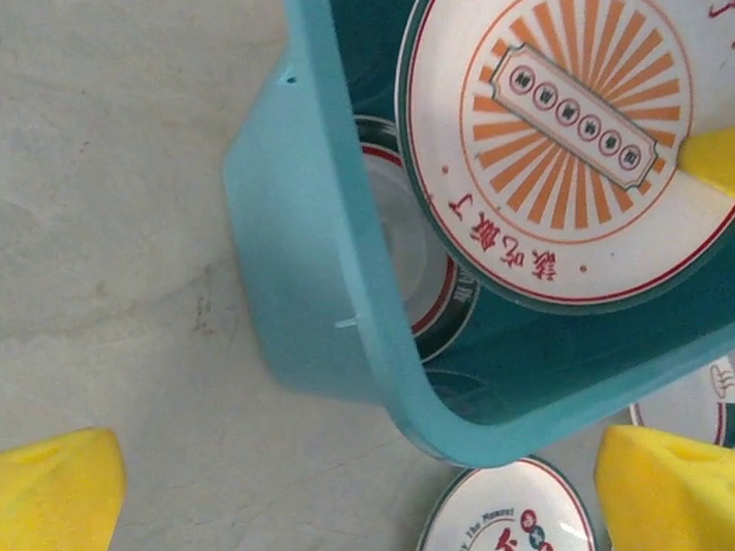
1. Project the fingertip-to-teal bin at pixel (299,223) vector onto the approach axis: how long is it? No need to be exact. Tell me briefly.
The teal bin at pixel (299,223): 172 millimeters.
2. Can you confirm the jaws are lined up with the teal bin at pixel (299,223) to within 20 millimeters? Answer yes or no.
No
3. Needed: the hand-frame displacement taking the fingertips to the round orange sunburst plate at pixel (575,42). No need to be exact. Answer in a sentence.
Move the gripper 93 millimeters right, 50 millimeters up and 178 millimeters forward.
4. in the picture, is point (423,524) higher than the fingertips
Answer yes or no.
No.
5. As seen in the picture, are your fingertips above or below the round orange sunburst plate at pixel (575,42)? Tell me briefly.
In the picture, the fingertips are below the round orange sunburst plate at pixel (575,42).
